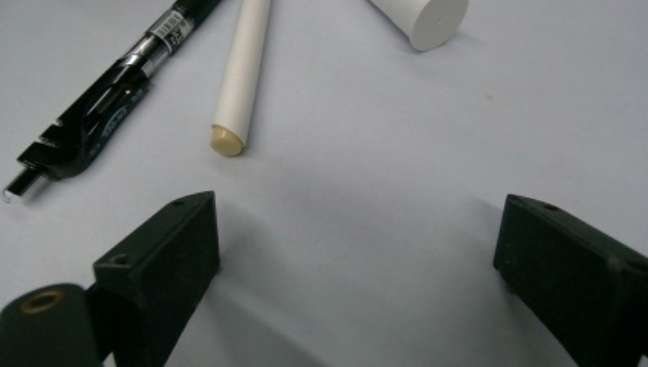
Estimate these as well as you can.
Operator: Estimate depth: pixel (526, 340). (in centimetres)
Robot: 9.0 cm
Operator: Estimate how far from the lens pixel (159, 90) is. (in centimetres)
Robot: 13.3 cm
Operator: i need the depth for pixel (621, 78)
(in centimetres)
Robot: 13.7 cm
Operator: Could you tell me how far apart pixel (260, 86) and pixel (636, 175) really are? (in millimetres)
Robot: 141 mm
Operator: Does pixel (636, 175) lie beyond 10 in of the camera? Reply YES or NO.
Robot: NO
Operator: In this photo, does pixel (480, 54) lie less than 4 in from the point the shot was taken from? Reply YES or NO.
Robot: NO
